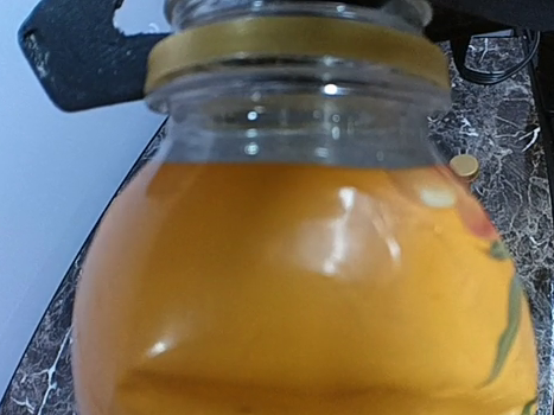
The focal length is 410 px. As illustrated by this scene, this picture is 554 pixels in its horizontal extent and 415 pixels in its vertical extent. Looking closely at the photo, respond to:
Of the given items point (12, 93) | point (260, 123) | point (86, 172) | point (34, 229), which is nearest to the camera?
point (260, 123)

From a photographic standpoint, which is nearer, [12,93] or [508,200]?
[508,200]

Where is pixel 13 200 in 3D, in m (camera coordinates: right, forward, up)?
(-0.425, 0.564, 0.008)

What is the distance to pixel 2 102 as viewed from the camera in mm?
536

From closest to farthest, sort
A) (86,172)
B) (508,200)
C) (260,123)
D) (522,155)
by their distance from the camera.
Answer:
(260,123), (508,200), (522,155), (86,172)

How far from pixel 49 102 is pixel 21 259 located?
0.881ft

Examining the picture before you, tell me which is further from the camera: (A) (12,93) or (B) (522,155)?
(A) (12,93)

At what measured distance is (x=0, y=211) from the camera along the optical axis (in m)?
0.54

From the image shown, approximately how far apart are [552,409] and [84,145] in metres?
0.78

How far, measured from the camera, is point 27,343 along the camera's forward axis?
0.57 metres

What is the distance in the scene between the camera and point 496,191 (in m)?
0.44

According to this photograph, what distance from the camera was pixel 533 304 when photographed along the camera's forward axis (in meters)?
0.34

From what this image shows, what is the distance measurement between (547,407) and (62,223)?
73.5cm

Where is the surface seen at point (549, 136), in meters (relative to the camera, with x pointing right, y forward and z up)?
(0.370, 0.461, 0.094)

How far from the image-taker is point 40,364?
519mm

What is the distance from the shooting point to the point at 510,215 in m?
0.42

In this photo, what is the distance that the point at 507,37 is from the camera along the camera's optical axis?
2.069 feet

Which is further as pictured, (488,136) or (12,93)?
(12,93)

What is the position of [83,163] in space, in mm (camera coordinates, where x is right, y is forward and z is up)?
(-355, 688, 80)

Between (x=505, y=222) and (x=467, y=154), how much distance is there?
0.12 m

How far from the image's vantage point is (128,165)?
0.78 metres

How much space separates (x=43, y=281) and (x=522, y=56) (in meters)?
0.91

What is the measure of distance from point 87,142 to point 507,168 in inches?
27.08
